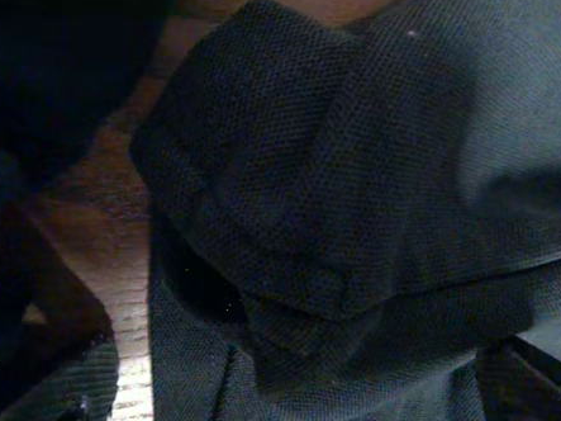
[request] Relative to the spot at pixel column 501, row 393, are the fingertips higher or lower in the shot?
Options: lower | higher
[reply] higher
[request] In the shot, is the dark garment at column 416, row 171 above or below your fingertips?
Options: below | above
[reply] above
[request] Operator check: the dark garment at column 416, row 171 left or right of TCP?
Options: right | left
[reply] right
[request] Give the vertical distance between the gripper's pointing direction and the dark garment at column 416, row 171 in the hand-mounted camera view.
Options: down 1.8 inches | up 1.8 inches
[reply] up 1.8 inches
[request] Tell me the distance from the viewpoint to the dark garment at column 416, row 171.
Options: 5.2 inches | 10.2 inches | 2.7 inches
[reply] 2.7 inches
